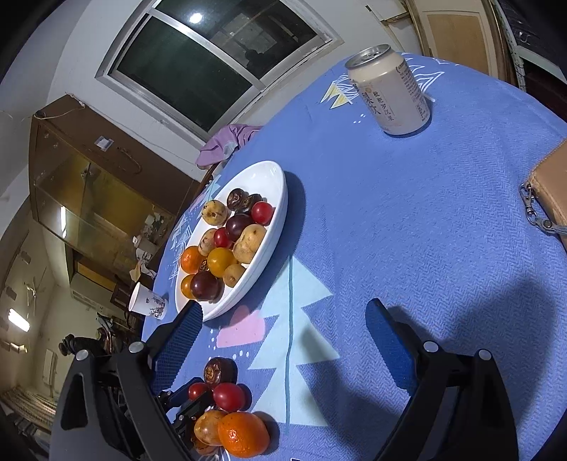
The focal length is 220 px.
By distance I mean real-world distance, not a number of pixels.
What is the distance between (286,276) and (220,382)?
0.429 feet

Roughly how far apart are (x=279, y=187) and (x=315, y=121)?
6.52 inches

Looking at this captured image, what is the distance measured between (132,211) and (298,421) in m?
1.57

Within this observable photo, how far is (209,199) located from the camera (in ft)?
1.78

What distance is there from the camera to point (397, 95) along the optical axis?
0.15m

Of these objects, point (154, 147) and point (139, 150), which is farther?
point (154, 147)

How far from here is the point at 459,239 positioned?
112 millimetres

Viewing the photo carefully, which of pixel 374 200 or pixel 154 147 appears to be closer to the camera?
pixel 374 200

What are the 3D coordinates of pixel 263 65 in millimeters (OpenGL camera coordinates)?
(-132, 1093, -1023)

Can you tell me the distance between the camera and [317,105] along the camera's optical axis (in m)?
0.37

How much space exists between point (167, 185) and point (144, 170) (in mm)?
203

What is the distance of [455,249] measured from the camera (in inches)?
4.38

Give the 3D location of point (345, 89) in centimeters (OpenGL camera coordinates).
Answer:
(11.0, 27.7, -31.5)

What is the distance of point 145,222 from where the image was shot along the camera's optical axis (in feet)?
5.09

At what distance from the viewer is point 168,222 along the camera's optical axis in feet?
4.19

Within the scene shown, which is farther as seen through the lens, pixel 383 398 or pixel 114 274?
pixel 114 274

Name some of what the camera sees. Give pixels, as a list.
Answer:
- clasp (529, 209)

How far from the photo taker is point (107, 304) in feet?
10.48
